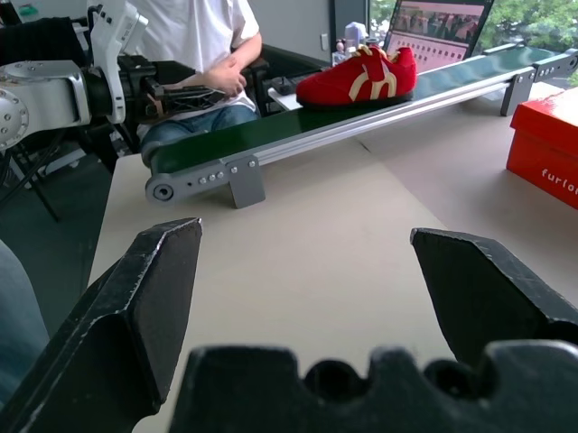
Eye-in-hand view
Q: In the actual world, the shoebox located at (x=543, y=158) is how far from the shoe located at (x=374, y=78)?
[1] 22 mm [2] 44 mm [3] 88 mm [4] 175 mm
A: [4]
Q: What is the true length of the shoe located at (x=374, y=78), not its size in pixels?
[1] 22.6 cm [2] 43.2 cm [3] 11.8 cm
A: [3]
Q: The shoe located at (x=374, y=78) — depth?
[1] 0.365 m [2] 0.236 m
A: [1]
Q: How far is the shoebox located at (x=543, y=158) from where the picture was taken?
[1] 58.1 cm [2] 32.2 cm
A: [2]
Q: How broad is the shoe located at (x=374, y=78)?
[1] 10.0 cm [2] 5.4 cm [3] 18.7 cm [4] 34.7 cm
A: [2]
